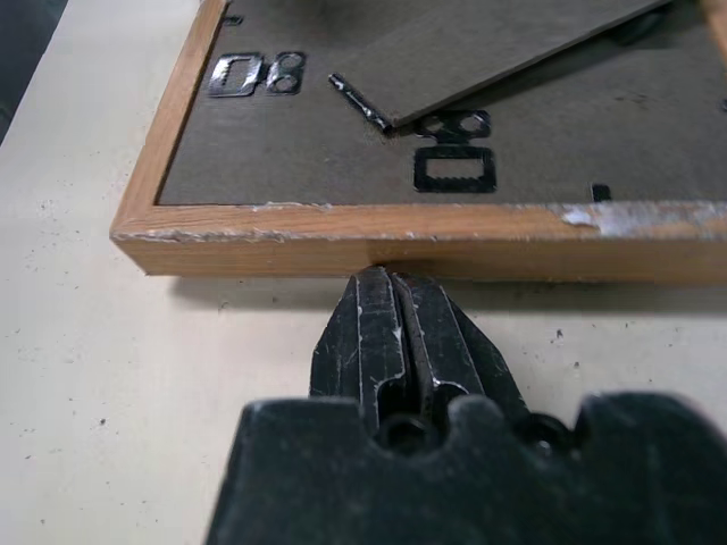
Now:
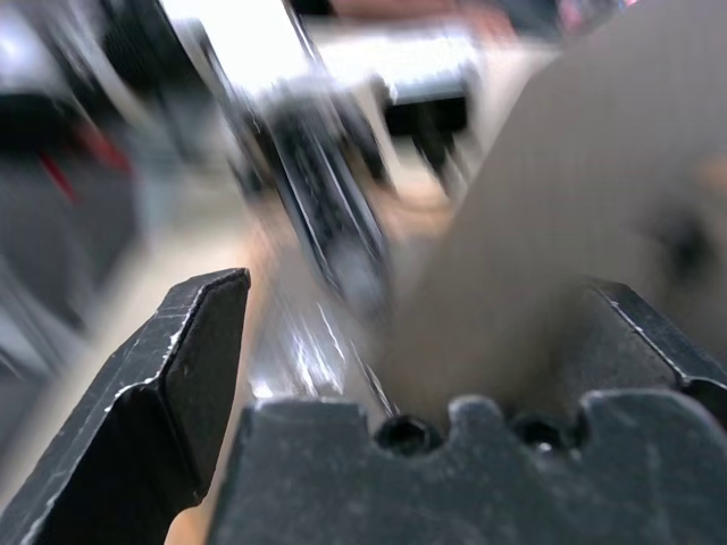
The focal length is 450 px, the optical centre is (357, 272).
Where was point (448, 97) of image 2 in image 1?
out of view
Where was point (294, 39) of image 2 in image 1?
out of view
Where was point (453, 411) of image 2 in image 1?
on the gripper
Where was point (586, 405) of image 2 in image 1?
on the gripper
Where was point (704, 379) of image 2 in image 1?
on the gripper
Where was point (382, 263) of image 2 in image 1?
out of view
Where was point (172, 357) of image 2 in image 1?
on the gripper
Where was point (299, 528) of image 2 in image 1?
on the gripper
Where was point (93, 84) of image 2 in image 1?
out of view
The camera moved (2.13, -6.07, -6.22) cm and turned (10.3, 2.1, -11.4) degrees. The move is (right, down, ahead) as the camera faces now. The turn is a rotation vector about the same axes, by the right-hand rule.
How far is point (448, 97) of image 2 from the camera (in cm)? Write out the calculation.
Same point in image 1: out of view, so can't triangulate
Estimated depth: about 18.3 cm
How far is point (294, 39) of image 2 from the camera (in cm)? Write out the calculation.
Same point in image 1: out of view, so can't triangulate
Estimated depth: about 19.0 cm
